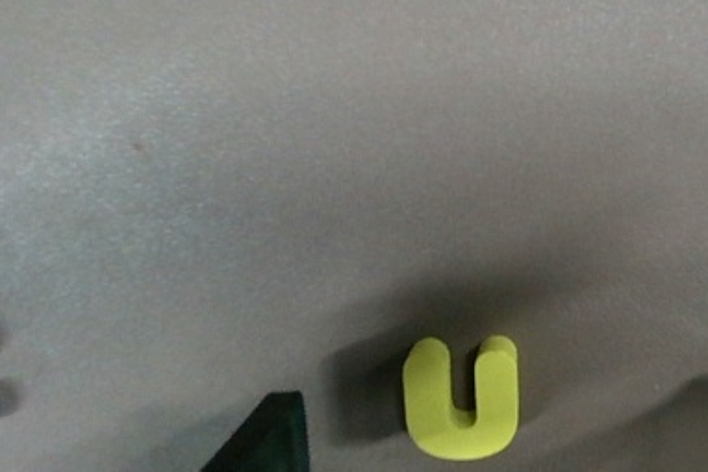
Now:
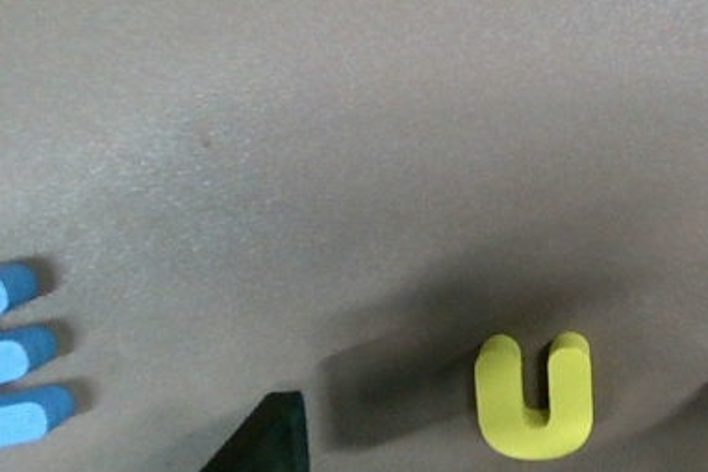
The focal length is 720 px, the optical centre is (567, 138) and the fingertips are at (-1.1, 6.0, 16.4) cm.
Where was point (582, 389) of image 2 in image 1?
[508, 391]
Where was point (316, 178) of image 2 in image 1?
[247, 182]
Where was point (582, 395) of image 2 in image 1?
[508, 397]
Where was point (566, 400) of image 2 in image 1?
[492, 402]
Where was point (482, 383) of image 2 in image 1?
[411, 386]
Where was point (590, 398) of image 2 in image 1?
[516, 400]
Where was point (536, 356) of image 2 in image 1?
[465, 359]
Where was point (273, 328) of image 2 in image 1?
[204, 330]
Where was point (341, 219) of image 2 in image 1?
[273, 223]
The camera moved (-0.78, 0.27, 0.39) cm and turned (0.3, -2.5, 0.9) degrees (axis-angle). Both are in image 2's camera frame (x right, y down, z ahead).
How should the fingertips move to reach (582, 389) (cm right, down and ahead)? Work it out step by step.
Same point in image 1: (508, 391)
Lens distortion: small
With the camera's turn undone = (508, 391) rotated by (-0.3, 2.5, -0.9) degrees = (543, 395)
Parallax in x = 543 − 582 = -39 px
Pixels from centre = 543 − 567 = -24 px
Depth = (focal length × move right − pixels from centre × move ahead) / parallax = (720 × (-0.78) − (-24) × 0.39) / (-39) = (-561.6 − (-9.36)) / (-39) = -552.24 / (-39) = 14.2 cm
Right of the camera = (x − centre x) × depth / focal length = (582 − 567) × 14.2 / 720 = 0.3 cm
Down from the camera = (y − centre y) × depth / focal length = (389 − 138) × 14.2 / 720 = 5.0 cm
From the fingertips = (right, down, depth) − fingertips = (0.3, 5.0, 14.2) − (-1.1, 6.0, 16.4) = (1.4, -1.0, -2.2) cm
Is that point where the fingertips would close? maybe
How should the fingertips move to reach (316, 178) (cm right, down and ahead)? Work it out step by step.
Same point in image 1: (247, 182)
Lens distortion: small
With the camera's turn undone = (247, 182) rotated by (-0.3, 2.5, -0.9) degrees = (285, 190)
Parallax in x = 285 − 316 = -31 px
Pixels from centre = 285 − 567 = -282 px
Depth = (focal length × move right − pixels from centre × move ahead) / parallax = (720 × (-0.78) − (-282) × 0.39) / (-31) = (-561.6 − (-109.98)) / (-31) = -451.62 / (-31) = 14.6 cm
Right of the camera = (x − centre x) × depth / focal length = (316 − 567) × 14.6 / 720 = -5.1 cm
Down from the camera = (y − centre y) × depth / focal length = (178 − 138) × 14.6 / 720 = 0.8 cm
From the fingertips = (right, down, depth) − fingertips = (-5.1, 0.8, 14.6) − (-1.1, 6.0, 16.4) = (-4.0, -5.2, -1.8) cm
Is that point where the fingertips would close? no
